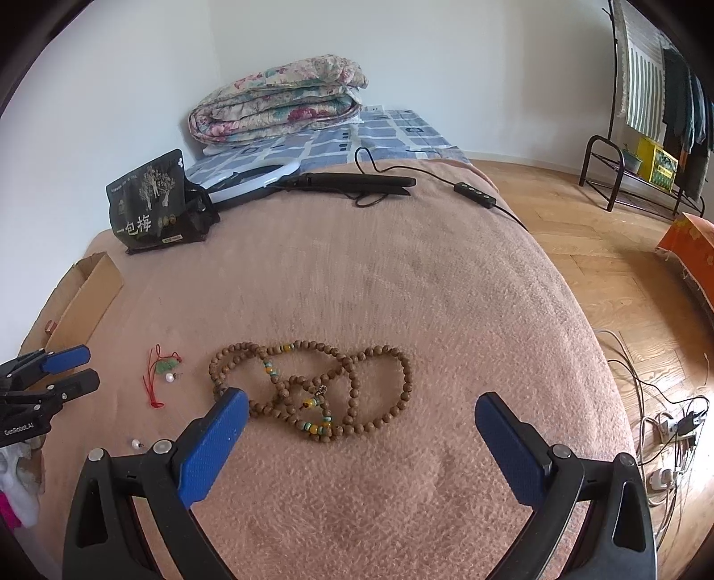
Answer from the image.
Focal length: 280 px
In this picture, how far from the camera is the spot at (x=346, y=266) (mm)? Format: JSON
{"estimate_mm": 276}
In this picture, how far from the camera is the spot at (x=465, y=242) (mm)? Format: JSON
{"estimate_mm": 285}
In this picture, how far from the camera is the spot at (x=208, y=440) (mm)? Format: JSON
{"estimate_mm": 73}
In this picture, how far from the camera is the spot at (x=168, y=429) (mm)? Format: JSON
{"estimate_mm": 170}
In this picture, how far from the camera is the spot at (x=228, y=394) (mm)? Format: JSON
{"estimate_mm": 100}
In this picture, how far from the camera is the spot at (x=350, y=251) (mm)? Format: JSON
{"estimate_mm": 293}
